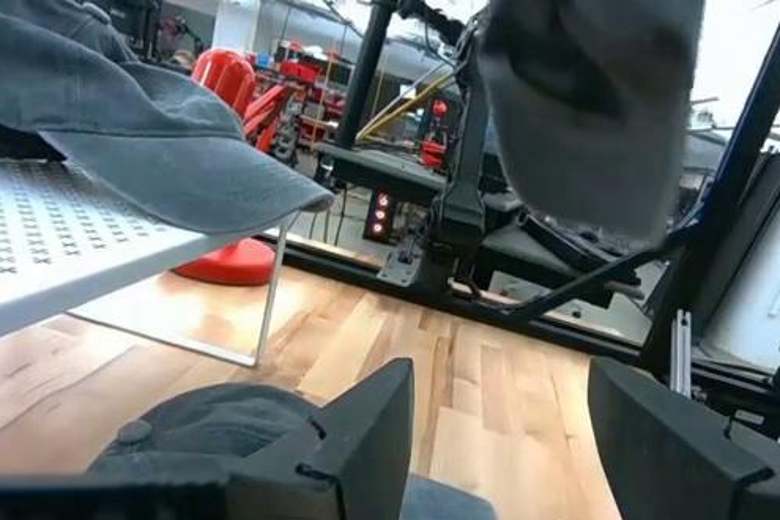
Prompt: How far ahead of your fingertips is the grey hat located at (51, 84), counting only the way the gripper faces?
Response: 21.3 cm.

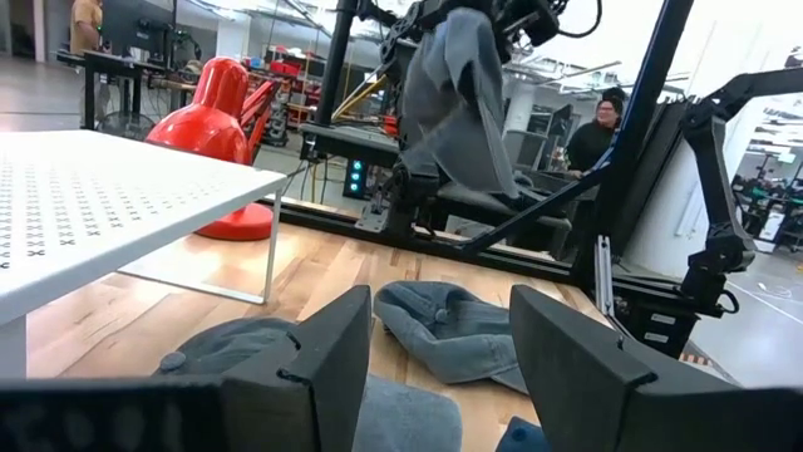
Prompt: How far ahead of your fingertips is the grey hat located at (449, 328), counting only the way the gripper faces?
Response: 32.0 cm.

